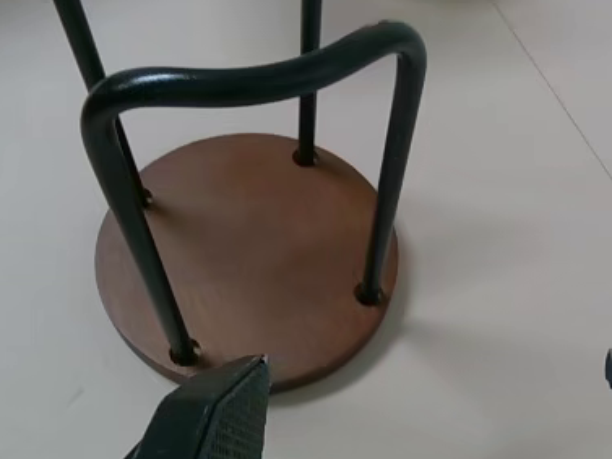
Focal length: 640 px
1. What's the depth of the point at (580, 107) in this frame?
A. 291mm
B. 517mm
A.
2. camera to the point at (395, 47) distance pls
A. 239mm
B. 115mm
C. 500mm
B.
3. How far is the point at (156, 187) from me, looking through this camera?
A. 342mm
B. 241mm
B.
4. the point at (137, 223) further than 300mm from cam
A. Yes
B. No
B.
